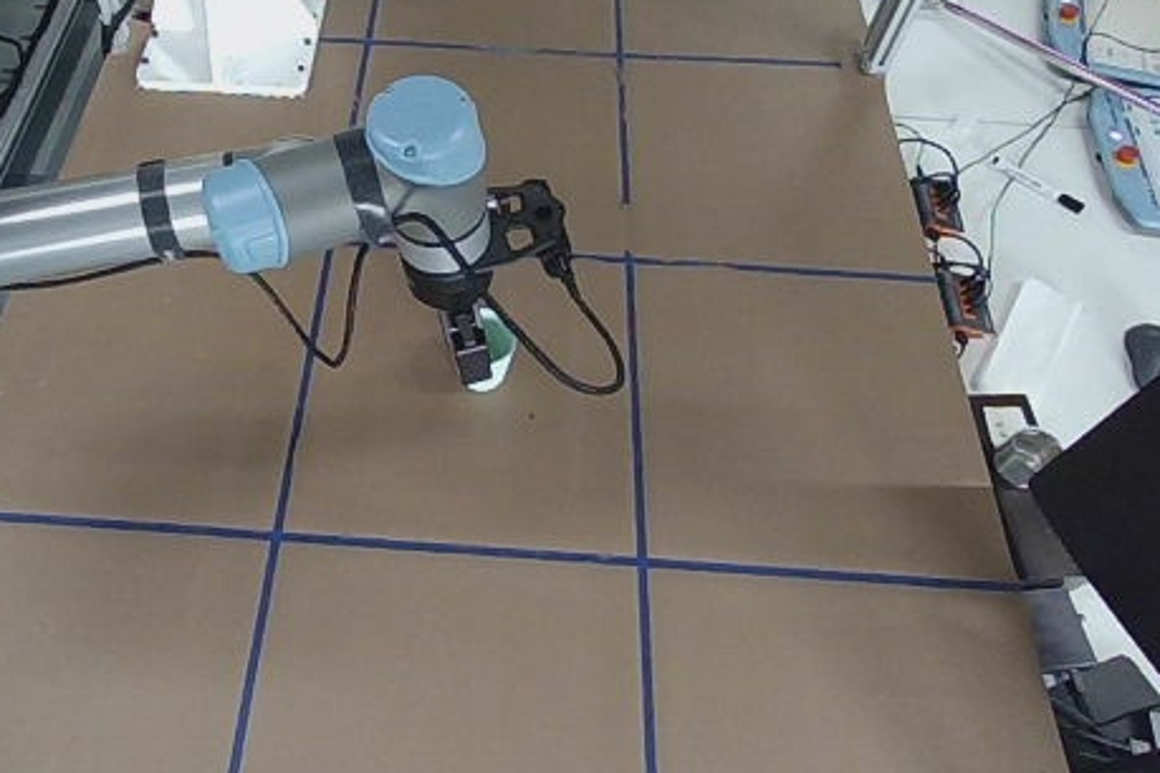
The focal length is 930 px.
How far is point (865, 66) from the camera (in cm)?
142.7
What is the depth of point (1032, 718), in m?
0.917
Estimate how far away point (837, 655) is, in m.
0.951
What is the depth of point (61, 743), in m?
0.909
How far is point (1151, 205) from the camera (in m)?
1.384
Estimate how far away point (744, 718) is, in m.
0.917
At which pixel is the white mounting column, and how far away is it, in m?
(221, 13), 1.359 m
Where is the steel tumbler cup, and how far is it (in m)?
(1022, 455), 1.084 m
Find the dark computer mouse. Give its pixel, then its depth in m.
(1148, 347), 1.250 m
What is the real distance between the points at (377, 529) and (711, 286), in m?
0.530
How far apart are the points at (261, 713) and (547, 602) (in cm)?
30.7
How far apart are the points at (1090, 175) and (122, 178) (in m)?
1.450
